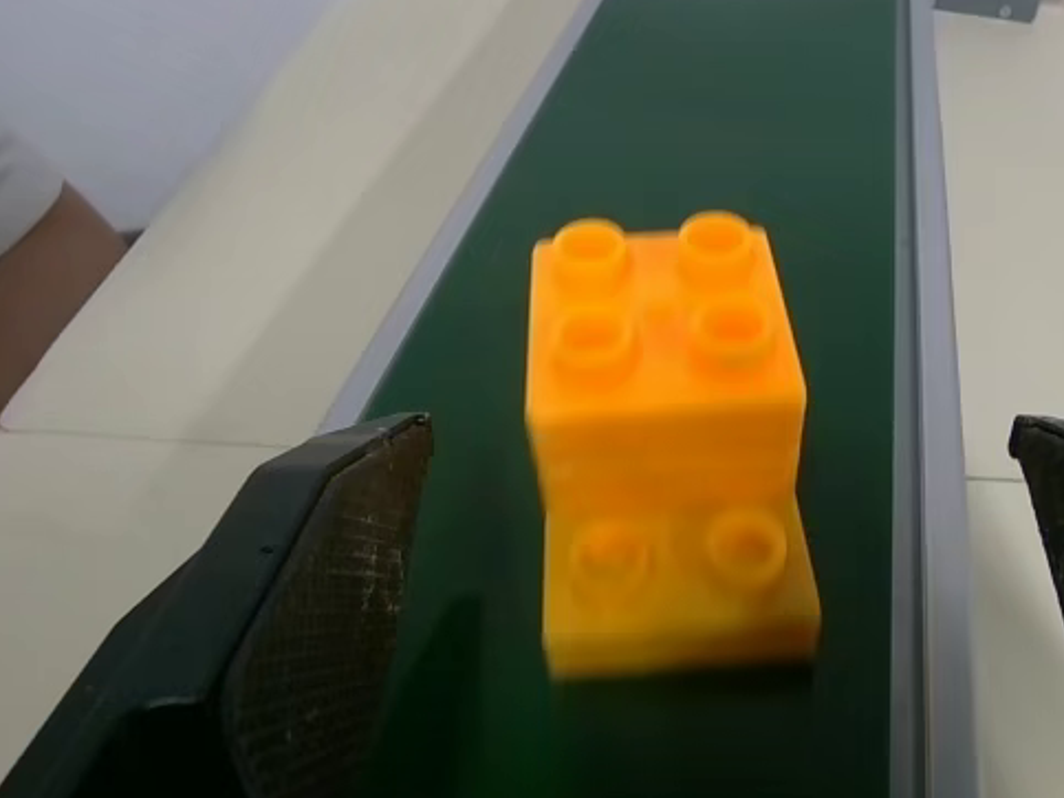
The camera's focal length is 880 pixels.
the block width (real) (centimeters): 2.9
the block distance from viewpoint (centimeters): 9.2
